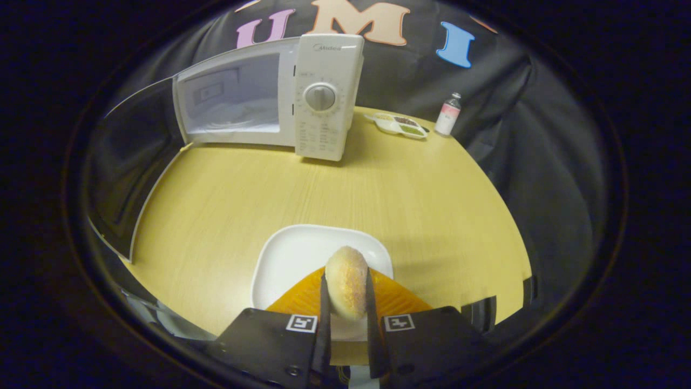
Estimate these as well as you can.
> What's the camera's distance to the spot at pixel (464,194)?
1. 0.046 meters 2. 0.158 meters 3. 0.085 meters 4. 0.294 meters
4
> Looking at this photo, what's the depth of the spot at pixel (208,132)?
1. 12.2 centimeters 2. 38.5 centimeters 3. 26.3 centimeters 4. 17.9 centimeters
3
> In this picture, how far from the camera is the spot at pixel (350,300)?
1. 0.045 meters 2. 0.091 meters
2
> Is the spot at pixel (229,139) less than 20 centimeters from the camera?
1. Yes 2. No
2
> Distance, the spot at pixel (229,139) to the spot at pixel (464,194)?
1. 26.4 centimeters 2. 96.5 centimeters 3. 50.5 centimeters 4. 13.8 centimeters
3
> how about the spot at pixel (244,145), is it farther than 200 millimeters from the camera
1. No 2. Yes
2
